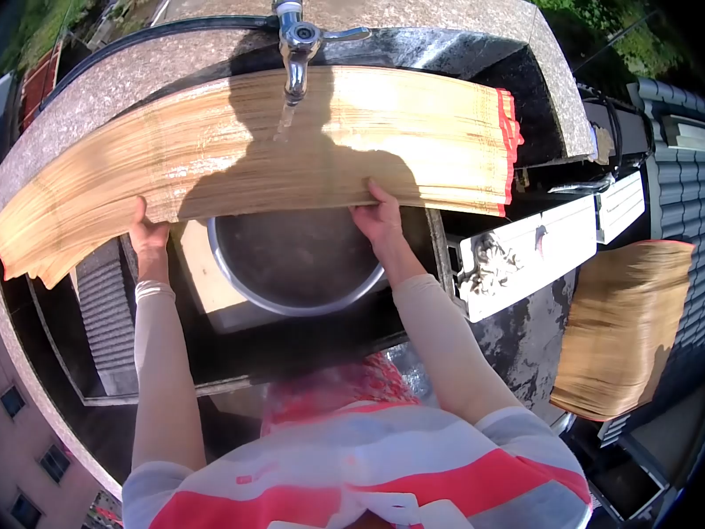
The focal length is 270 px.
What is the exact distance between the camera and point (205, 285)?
0.59 metres

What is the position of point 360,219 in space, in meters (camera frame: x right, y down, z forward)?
(0.015, -0.079, 0.477)

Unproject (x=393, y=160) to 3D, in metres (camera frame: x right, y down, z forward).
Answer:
(0.073, -0.182, 0.448)

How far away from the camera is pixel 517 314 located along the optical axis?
143.0cm

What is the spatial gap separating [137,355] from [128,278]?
0.31m

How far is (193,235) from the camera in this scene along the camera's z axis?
556 mm

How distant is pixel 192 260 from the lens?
569 millimetres

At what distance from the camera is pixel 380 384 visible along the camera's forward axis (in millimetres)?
535

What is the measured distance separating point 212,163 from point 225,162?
2.3 cm

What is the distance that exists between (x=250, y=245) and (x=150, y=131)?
299mm

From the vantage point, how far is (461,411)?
0.25 meters

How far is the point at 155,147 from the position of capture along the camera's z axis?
34.4cm

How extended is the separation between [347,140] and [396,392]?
498 mm

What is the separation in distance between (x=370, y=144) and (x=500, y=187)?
0.26m

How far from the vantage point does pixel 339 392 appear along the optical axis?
48.9 centimetres

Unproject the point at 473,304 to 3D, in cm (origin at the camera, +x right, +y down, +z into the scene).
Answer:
(34.2, 11.2, 70.6)

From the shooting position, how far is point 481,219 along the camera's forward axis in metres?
1.83

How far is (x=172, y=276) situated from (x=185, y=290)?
0.166 feet
